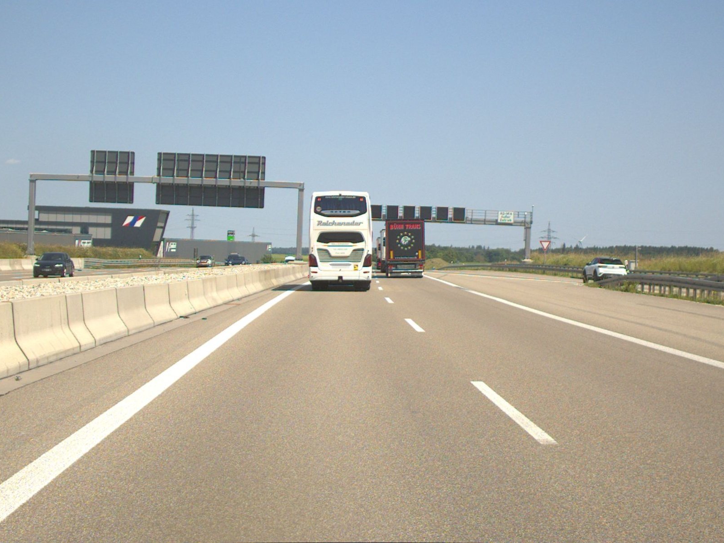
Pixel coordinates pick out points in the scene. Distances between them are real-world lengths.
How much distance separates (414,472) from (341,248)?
5013 cm

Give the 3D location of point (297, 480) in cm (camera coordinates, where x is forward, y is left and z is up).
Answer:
(1031, 43, -138)

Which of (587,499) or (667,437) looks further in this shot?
(667,437)

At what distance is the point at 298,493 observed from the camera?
975 cm

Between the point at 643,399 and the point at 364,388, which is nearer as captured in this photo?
the point at 643,399

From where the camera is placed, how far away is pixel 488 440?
1256 centimetres

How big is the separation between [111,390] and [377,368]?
460 centimetres

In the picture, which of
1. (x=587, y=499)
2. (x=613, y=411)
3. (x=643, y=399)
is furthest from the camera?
(x=643, y=399)

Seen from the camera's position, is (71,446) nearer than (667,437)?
Yes

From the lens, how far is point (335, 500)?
9.54 metres

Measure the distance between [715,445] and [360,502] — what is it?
4.12 meters

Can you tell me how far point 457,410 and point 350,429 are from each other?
1931 millimetres

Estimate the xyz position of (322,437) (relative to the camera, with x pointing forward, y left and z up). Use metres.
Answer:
(12.74, 0.32, -1.36)

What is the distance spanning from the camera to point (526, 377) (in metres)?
19.1

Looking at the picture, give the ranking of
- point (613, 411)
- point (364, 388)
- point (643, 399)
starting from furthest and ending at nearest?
point (364, 388), point (643, 399), point (613, 411)

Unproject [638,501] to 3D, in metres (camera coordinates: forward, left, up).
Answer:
(9.50, -1.69, -1.40)

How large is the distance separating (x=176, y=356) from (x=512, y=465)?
11.2 meters

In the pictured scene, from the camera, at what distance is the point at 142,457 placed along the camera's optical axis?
11355 millimetres

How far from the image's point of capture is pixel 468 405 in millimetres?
15542

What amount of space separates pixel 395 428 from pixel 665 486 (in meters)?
3.64

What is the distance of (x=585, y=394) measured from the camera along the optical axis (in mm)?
16883

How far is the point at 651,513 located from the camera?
9.18 m

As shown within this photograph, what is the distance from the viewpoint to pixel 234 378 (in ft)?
60.8
